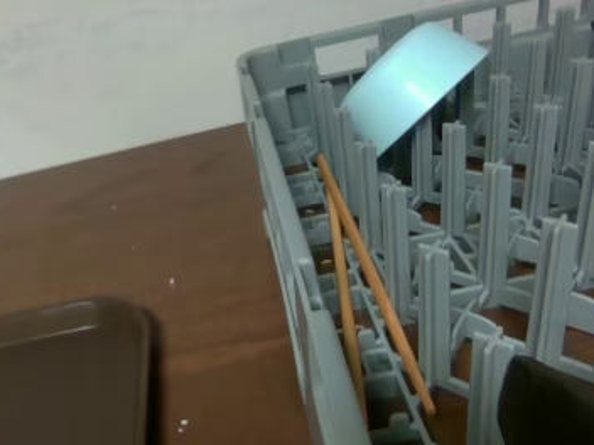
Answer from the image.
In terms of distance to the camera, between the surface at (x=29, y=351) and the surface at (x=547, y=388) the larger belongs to the surface at (x=29, y=351).
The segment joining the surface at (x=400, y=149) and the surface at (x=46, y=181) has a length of 15.2 inches.
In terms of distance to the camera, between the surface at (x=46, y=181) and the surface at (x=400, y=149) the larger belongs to the surface at (x=46, y=181).
